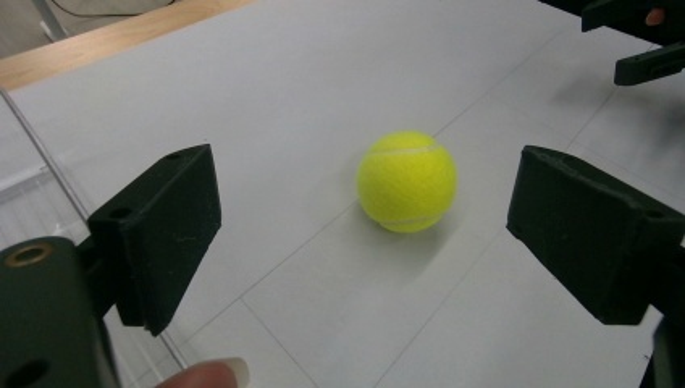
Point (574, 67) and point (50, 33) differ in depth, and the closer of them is point (574, 67).
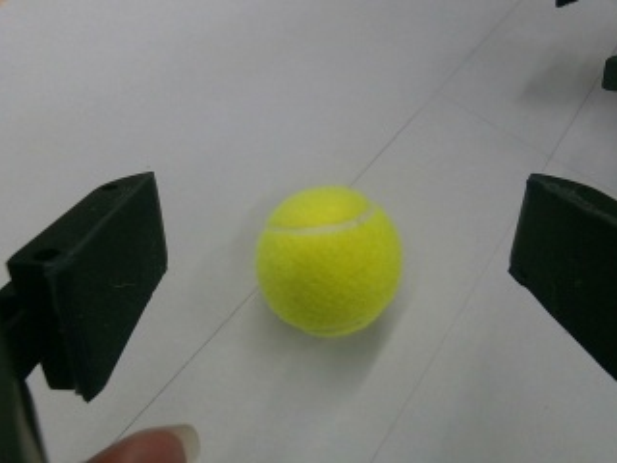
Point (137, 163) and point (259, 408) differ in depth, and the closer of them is point (259, 408).
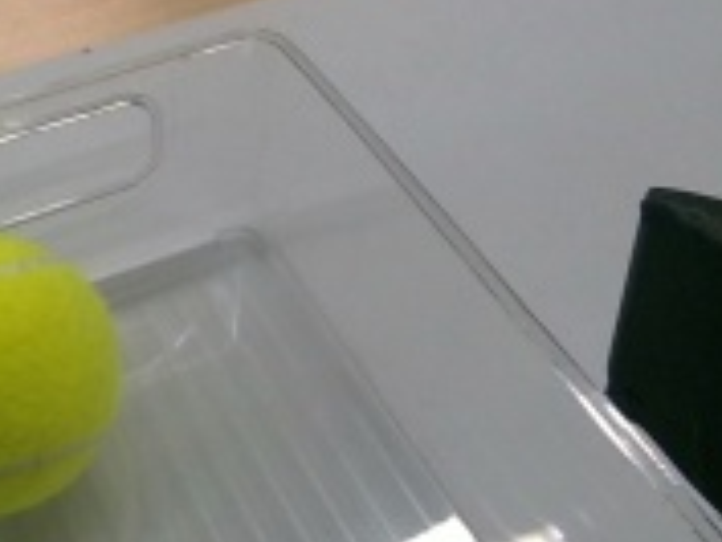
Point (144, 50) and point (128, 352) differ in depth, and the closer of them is point (128, 352).
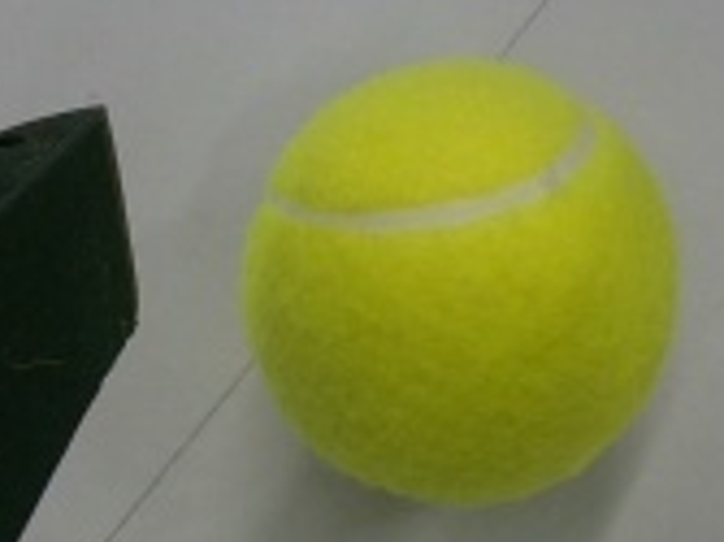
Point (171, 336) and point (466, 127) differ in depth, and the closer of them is point (466, 127).
